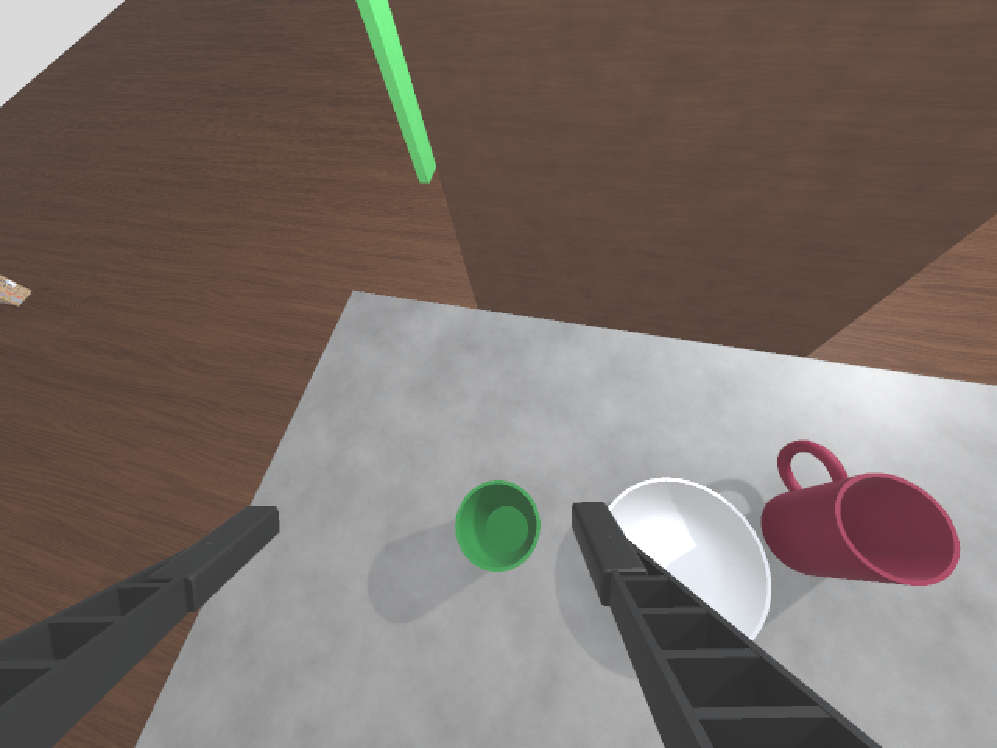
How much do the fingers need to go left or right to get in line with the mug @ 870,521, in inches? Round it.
13 right
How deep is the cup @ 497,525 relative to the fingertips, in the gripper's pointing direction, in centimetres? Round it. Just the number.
24
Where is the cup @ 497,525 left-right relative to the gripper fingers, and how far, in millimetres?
23 right
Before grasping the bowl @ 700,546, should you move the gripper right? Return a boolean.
True
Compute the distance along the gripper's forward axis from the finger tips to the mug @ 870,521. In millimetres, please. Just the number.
180
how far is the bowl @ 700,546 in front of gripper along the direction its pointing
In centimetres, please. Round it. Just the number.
21
